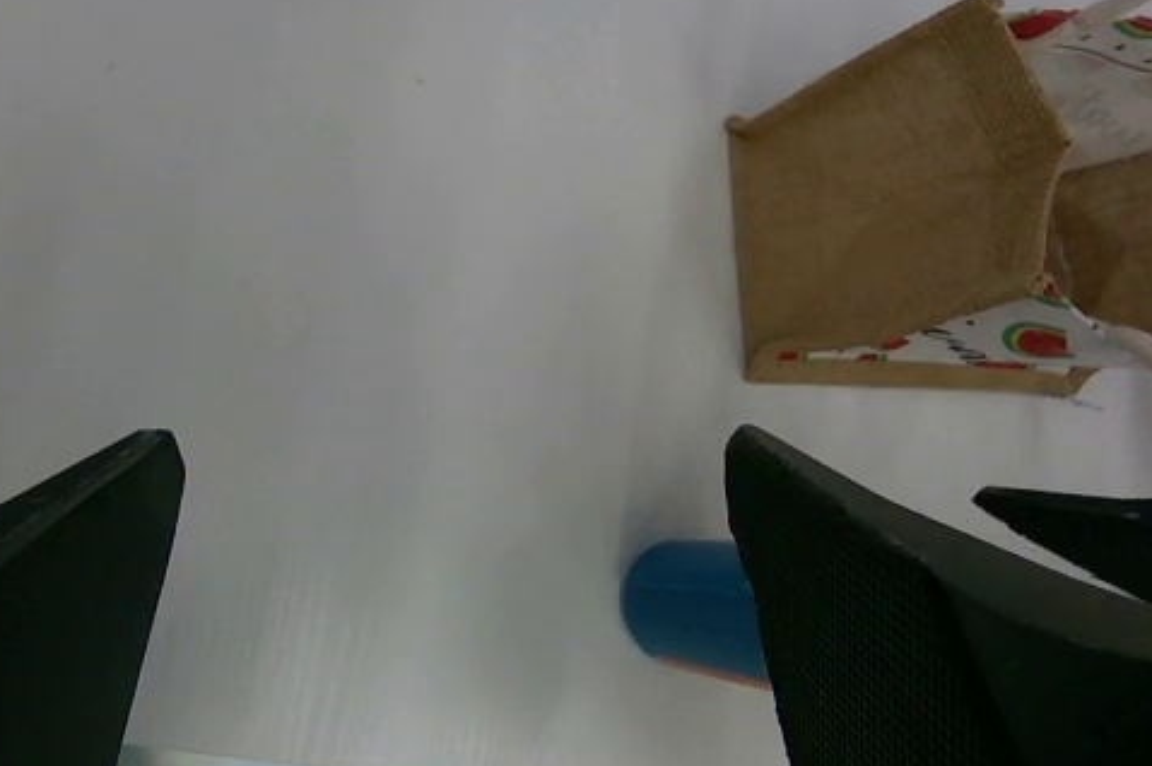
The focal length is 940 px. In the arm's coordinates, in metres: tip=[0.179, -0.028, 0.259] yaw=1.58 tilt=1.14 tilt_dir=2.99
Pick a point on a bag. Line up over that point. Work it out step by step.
Bag: at (926, 244)
Where the gripper would land: (251, 520)
Offset right in the image ≈ 0.254 m
Offset up in the image ≈ 0.110 m
Image right, in the arm's axes = (cos(yaw), sin(yaw)) = (cos(1.58), sin(1.58)) = (-0.009, 1.000)
Image up, in the arm's axes = (-sin(yaw), cos(yaw)) = (-1.000, -0.009)
Move = offset right × image right + offset up × image up = 0.254 × (-0.009, 1.000) + 0.110 × (-1.000, -0.009) = (-0.112, 0.253) m
Goal = tip + move = (0.179, -0.028) + (-0.112, 0.253) = (0.067, 0.225) m
Distance to move = √((-0.112)² + 0.253²) = 0.277 m
Already lined up (within 0.02 m)? 0.277 ≥ 0.02, so no
